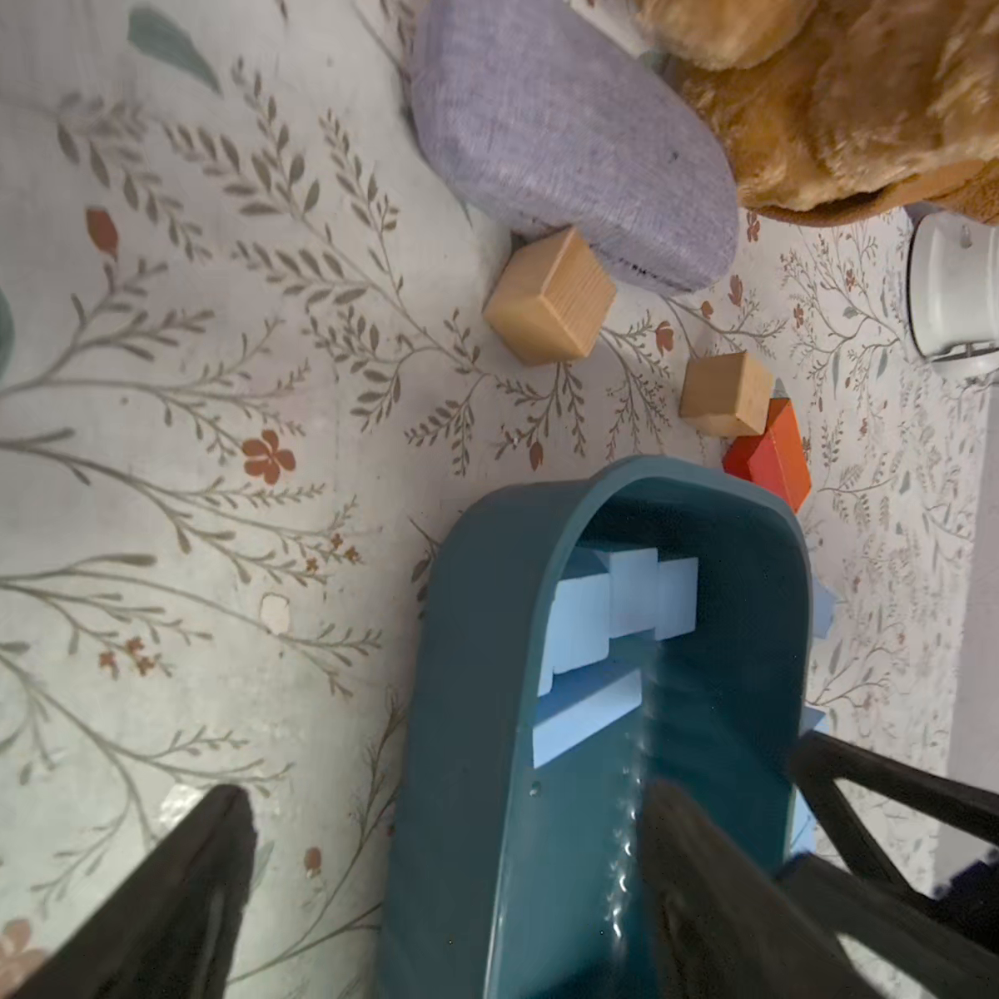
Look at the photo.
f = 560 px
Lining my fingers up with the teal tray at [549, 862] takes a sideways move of 1.4 inches to the right.
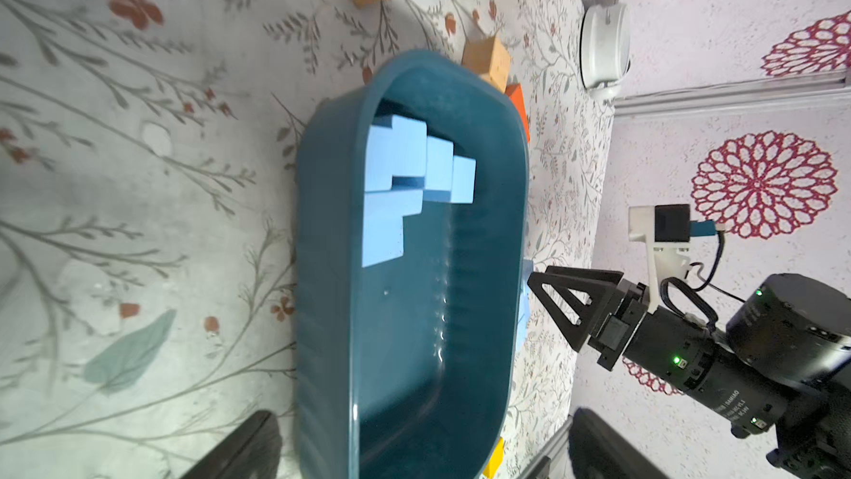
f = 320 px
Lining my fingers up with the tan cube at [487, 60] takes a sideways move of 1.7 inches to the right.
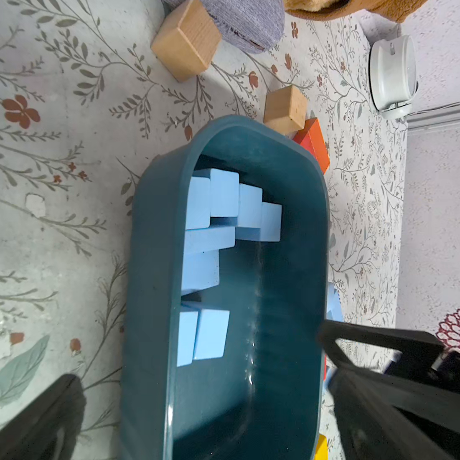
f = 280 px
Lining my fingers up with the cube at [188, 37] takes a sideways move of 0.6 inches to the left.
